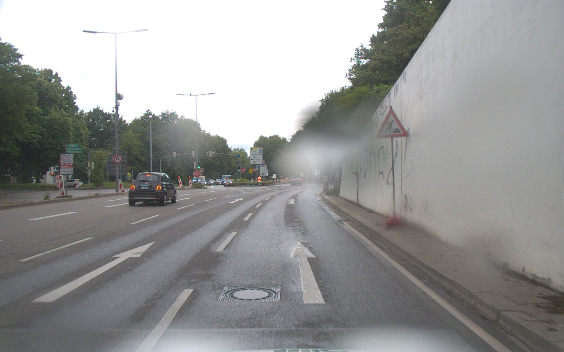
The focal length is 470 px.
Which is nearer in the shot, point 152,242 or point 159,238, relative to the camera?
point 152,242

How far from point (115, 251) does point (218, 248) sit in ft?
6.49

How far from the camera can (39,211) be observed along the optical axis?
1715 centimetres

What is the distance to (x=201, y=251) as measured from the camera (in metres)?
9.25

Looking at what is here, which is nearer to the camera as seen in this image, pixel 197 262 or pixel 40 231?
pixel 197 262

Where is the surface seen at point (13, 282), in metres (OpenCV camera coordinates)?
(-3.81, 1.45, 6.61)

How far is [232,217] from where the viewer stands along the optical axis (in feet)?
53.7

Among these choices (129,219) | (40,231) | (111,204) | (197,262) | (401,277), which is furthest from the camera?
(111,204)

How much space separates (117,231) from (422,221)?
7.67 metres

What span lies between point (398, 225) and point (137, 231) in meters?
6.67

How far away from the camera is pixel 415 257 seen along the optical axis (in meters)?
8.22

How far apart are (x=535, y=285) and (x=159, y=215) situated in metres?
13.1

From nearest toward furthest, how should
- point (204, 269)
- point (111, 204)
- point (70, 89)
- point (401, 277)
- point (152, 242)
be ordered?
point (401, 277) → point (204, 269) → point (152, 242) → point (111, 204) → point (70, 89)

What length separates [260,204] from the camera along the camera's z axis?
22.8m

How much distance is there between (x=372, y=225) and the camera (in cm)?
1263

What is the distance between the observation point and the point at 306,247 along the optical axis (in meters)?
9.68

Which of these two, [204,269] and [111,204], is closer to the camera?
[204,269]

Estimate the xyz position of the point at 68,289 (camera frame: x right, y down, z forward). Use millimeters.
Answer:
(-2836, 1445, 6172)

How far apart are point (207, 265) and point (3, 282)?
2918 millimetres

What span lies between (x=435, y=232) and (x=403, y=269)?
2.77 m

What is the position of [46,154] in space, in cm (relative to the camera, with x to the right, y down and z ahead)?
(-3310, -242, 6551)

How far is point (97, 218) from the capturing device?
15679mm

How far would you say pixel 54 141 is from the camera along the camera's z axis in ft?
216
